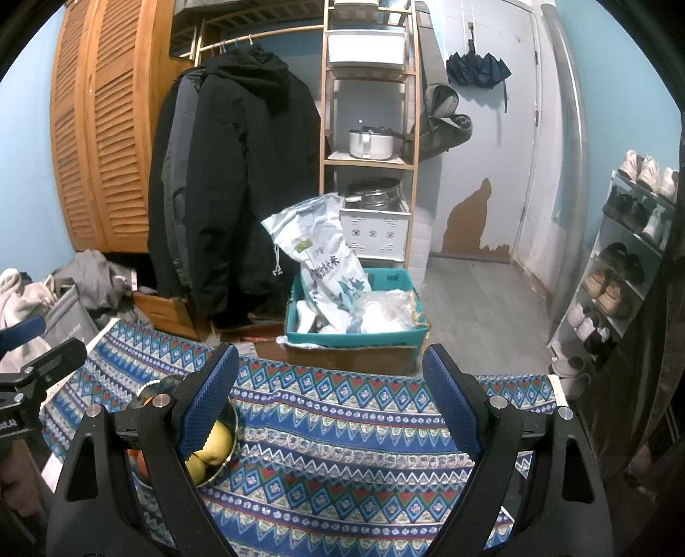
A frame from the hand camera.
The yellow fruits at (216, 443) lies at roughly 30.6 centimeters from the camera.
Point (281, 482) lies at roughly 29.3 centimeters from the camera.
The bowl at (229, 422) lies at roughly 36.5 centimeters from the camera.
Point (320, 263) lies at roughly 66.9 centimeters from the camera.
Point (154, 291) lies at roughly 96.4 centimeters from the camera.
Point (328, 284) lies at roughly 65.6 centimeters from the camera.
Along the camera's viewing axis, point (365, 95) is 85.5 centimeters out.
